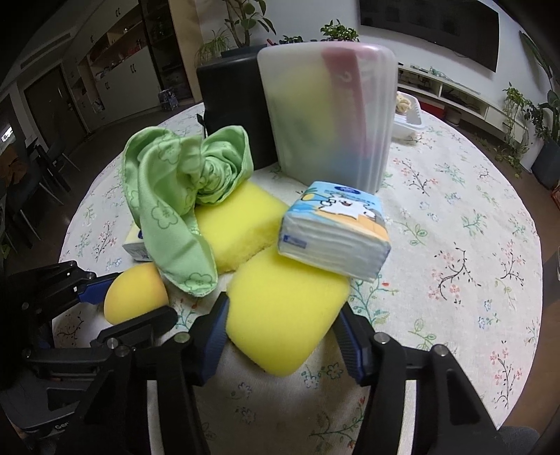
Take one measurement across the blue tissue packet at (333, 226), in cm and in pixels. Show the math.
True size ≈ 5.1 cm
Edges: (285, 212), (390, 244)
Size in the image = √((390 − 285)² + (244 − 212)²) = 110 px
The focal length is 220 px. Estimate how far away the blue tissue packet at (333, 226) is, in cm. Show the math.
Distance = focal length × true size ÷ size in the image = 220 × 5.1 ÷ 110 = 10.2 cm
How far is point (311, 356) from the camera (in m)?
0.11
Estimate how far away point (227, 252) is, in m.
0.13
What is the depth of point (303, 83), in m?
0.12
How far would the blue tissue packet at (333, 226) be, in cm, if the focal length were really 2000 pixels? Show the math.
Distance = focal length × true size ÷ size in the image = 2000 × 5.1 ÷ 110 = 92.7 cm
